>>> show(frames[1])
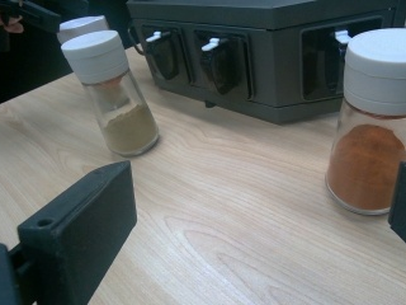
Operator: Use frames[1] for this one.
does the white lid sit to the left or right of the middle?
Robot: left
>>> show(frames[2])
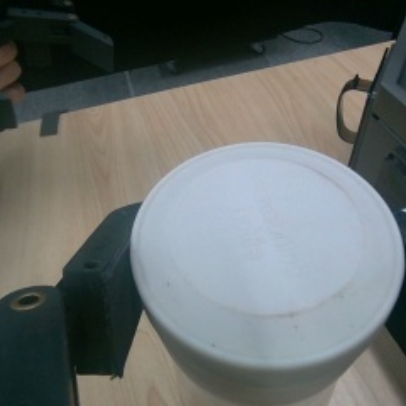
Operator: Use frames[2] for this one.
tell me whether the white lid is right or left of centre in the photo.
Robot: right
